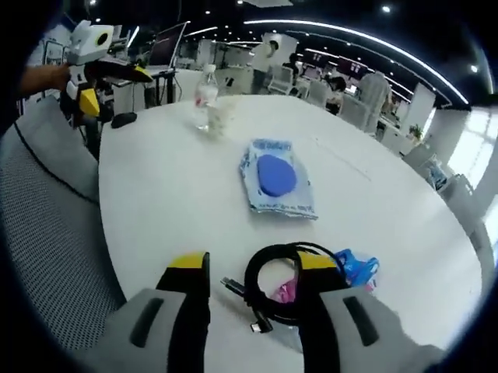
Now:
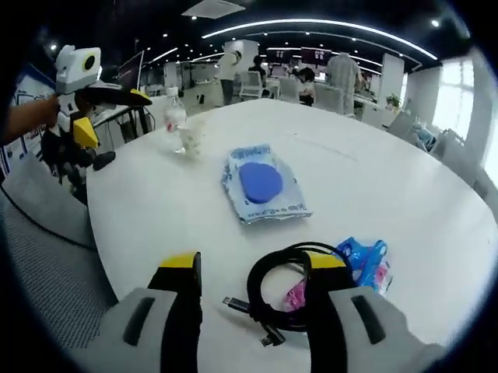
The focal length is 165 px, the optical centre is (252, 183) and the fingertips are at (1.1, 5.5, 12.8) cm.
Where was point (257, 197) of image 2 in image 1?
[270, 190]
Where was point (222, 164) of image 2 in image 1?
[243, 150]
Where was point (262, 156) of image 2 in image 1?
[282, 152]
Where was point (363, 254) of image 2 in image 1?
[356, 267]
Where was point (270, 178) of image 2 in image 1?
[285, 174]
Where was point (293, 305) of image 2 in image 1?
[284, 299]
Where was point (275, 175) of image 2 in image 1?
[290, 172]
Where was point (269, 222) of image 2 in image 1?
[278, 215]
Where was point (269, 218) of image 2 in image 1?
[279, 212]
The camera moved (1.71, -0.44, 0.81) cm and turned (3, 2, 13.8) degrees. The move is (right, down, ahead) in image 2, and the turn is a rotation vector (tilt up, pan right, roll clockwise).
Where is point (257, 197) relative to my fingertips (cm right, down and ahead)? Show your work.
Match in image 1: (270, 190)
Lens distortion: small
With the camera's turn undone = (270, 190) rotated by (-3, -2, -13.8) degrees = (266, 195)
Disparity in x = 266 - 257 = 9 px, too small to triangulate
Estimated depth ≈ 26.3 cm
Right of the camera = (x - centre x) · depth / focal length = (257 - 252) · 26.3 / 165 = 0.8 cm
Down from the camera = (y - centre y) · depth / focal length = (197 - 183) · 26.3 / 165 = 2.2 cm
From the fingertips = (right, down, depth) - fingertips = (0.8, 2.2, 26.3) - (1.1, 5.5, 12.8) = (-0.3, -3.3, 13.5) cm
Would the fingertips close on that exact spot? no
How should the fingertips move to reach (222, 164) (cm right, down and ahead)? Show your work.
Match in image 1: (243, 150)
Lens distortion: small
With the camera's turn undone = (243, 150) rotated by (-3, -2, -13.8) degrees = (231, 162)
Disparity in x = 231 - 222 = 9 px, too small to triangulate
Estimated depth ≈ 36.5 cm
Right of the camera ≈ -6.6 cm
Down from the camera ≈ -4.4 cm
From the fingertips = (right, down, depth) - fingertips = (-6.6, -4.4, 36.5) - (1.1, 5.5, 12.8) = (-7.7, -9.9, 23.7) cm
Would the fingertips close on that exact spot? no
